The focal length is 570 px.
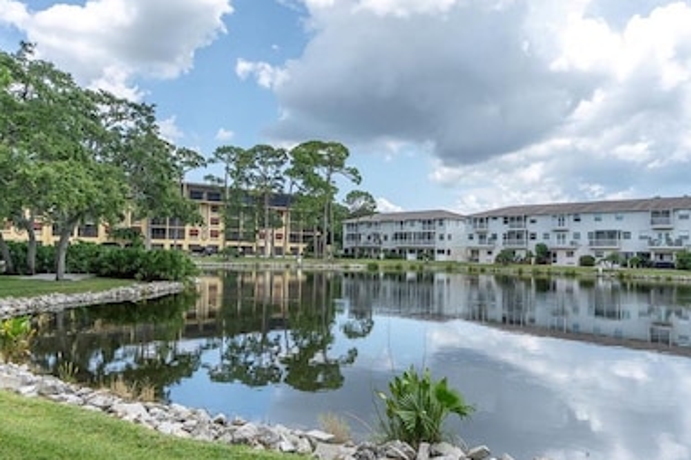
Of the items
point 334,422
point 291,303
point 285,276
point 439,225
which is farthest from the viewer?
point 439,225

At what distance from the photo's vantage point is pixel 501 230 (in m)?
67.1

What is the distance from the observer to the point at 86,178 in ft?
65.2

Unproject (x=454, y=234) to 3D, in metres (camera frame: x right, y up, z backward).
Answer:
(13.88, -0.59, -71.37)

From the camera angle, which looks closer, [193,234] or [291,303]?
[291,303]

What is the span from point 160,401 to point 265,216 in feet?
171

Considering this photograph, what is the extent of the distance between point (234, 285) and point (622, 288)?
2282 centimetres

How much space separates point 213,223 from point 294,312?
59.2 metres

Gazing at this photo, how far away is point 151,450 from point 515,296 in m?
25.3

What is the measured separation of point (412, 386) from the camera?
6674 mm

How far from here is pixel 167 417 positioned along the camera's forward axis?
6951mm

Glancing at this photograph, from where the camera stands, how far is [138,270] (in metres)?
29.7

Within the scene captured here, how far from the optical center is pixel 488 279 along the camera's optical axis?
41.2 meters

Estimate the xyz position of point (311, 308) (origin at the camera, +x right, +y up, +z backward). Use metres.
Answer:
(-1.27, -3.02, -21.98)

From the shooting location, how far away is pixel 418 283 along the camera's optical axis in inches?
1483

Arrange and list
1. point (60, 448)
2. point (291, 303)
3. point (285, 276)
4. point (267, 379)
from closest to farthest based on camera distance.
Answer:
point (60, 448)
point (267, 379)
point (291, 303)
point (285, 276)

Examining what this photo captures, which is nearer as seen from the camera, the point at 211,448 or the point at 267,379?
the point at 211,448

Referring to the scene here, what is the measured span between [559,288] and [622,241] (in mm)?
27254

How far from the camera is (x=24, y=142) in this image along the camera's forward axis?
19472mm

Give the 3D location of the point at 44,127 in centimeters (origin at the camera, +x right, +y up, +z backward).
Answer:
(-1082, 371, -2147)

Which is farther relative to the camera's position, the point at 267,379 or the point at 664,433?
the point at 267,379

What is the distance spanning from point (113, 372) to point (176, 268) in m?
18.9

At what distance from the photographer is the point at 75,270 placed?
32.4 meters
